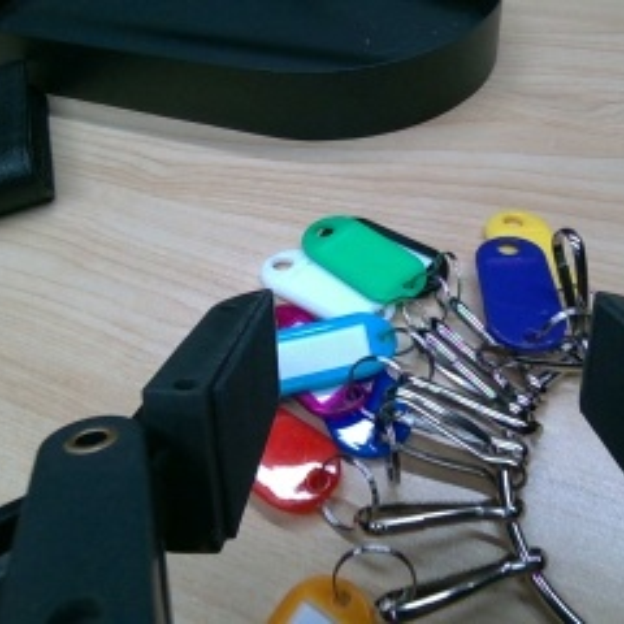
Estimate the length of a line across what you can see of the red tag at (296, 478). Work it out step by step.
Real span ≈ 2.0 cm
Opposite edges: (287, 510), (313, 429)
Apparent span = √((313 − 287)² + (510 − 429)²) = 85 px
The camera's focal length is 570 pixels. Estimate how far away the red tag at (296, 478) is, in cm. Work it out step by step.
Distance from the camera = focal length × real span / apparent span = 570 × 2.0 / 85 = 13.4 cm
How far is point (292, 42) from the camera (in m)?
0.284
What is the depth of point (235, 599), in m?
0.125
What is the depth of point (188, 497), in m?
0.071
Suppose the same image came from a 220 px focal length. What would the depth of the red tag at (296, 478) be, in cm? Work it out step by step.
Distance from the camera = focal length × real span / apparent span = 220 × 2.0 / 85 = 5.2 cm
